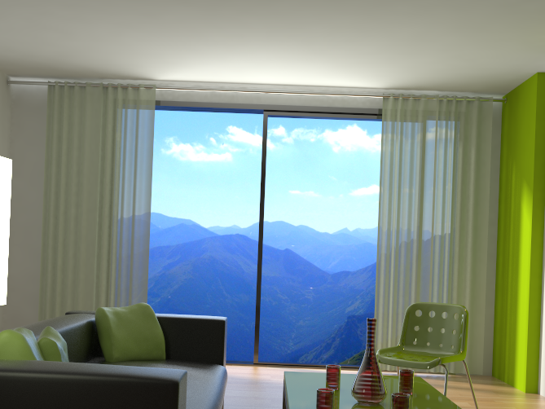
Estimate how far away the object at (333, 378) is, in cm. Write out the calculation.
Opposite edges: (333, 364), (333, 388)
Actual size ~ 12.5 cm
Apparent size = 388 - 364 = 24 px
Focal length ~ 720 px
Distance from the camera = focal length * actual size / apparent size = 720 * 12.5 / 24 = 375.0 cm
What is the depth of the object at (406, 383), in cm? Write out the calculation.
Opposite edges: (407, 368), (405, 393)
Actual size ~ 12.7 cm
Apparent size = sqrt((407 - 405)**2 + (393 - 368)**2) = 25 px
Distance from the camera = focal length * actual size / apparent size = 720 * 12.7 / 25 = 365.8 cm
